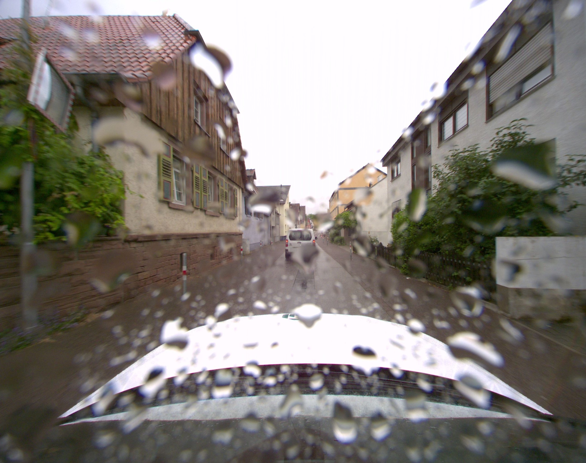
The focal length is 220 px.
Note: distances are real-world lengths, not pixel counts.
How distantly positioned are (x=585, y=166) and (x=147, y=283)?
8373 mm

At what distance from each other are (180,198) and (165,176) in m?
1.39

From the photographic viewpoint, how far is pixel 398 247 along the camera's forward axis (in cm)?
744

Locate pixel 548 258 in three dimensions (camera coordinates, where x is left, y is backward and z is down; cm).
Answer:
(-417, -365, 46)

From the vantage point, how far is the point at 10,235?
14.4 ft

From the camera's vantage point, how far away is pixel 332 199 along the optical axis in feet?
171

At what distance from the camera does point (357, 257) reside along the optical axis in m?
12.4

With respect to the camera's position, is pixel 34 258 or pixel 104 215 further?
pixel 104 215

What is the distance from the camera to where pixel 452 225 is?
4916 mm

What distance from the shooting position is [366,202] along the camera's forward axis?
914 inches

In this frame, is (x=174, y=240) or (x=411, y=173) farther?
(x=411, y=173)

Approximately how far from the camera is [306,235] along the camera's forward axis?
12129 millimetres

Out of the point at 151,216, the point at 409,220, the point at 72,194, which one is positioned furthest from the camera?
the point at 409,220

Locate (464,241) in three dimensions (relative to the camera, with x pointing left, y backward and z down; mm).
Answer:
(-3662, -4803, 245)

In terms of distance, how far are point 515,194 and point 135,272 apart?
7.46 meters

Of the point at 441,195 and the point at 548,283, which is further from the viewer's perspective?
the point at 441,195

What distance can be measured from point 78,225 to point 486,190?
23.5ft

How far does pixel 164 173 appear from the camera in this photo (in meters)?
5.65

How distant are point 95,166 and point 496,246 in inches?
279

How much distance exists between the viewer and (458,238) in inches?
192

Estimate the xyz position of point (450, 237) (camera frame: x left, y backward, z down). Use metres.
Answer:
(-3.60, -5.15, 0.16)

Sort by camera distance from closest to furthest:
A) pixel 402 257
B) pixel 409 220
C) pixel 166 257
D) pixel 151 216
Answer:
pixel 151 216 < pixel 166 257 < pixel 409 220 < pixel 402 257

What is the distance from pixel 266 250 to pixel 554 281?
16012 millimetres
